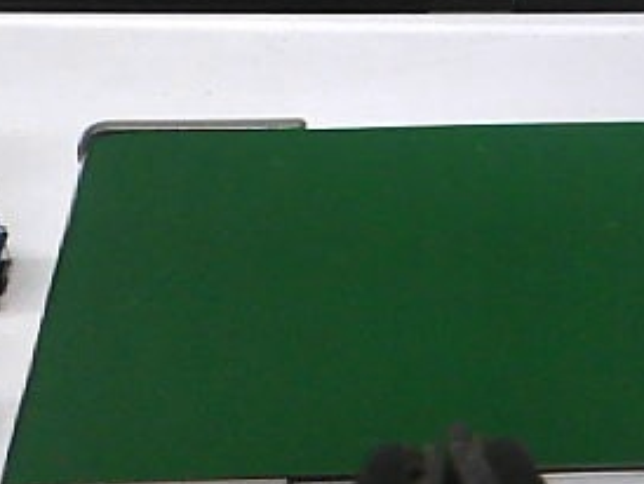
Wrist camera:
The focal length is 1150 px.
- Distance of the point at [144, 473] from the lens?
- 31.2 centimetres
- From the camera, how far is the point at [417, 64]?
- 55.8 centimetres
- I'd like the distance from the camera to the point at [466, 146].
- 40.4 centimetres
- What's nearer the camera in this picture, the point at [200, 245] or the point at [638, 419]?
- the point at [638, 419]
- Distance of the point at [605, 442] from the lens?
- 31.1 centimetres
- If I drew a straight line from the point at [638, 419] to the point at [605, 442], how long would it be?
- 1.3 centimetres
- Need depth of the point at [412, 400] from the camera.
- 32.5 centimetres
- The point at [144, 473] from the point at [200, 245], distance?
- 8.8 centimetres
